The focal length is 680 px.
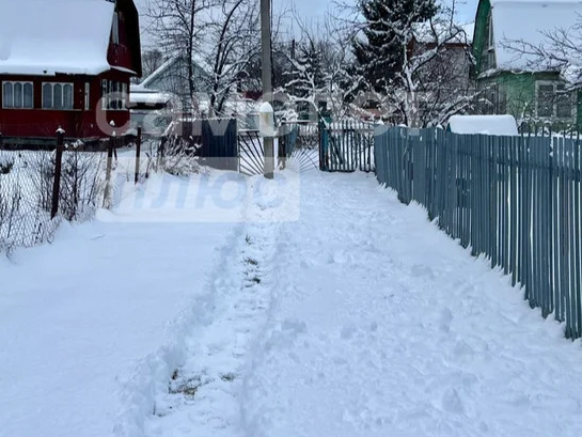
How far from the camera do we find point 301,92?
1586 inches

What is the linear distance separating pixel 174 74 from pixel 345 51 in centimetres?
1476

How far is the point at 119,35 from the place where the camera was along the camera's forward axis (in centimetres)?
2929

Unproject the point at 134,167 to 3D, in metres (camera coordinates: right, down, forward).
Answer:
(-3.40, -1.11, 14.61)

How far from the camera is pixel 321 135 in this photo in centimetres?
1838

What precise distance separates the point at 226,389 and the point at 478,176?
169 inches

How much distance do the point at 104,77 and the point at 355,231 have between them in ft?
68.4

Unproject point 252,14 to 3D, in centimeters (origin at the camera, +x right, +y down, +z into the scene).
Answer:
(-167, -889, 2905)

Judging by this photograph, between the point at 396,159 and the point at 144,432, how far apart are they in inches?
399

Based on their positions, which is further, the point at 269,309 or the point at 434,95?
the point at 434,95

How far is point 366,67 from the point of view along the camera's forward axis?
3172cm

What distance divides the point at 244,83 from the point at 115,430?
33.6 metres

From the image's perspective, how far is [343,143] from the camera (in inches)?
716

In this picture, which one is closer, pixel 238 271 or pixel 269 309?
pixel 269 309

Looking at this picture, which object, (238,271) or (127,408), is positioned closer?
(127,408)

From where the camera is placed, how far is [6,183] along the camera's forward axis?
26.4 ft

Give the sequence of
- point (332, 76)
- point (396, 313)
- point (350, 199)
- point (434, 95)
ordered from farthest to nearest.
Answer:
point (332, 76)
point (434, 95)
point (350, 199)
point (396, 313)

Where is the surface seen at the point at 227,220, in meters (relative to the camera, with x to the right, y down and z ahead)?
(-0.92, 0.02, 9.91)

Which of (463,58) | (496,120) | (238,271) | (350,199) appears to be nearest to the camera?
(238,271)

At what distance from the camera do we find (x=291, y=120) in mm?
25059

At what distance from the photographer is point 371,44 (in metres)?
32.0

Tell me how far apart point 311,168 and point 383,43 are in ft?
46.5

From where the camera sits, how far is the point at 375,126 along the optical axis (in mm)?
17402
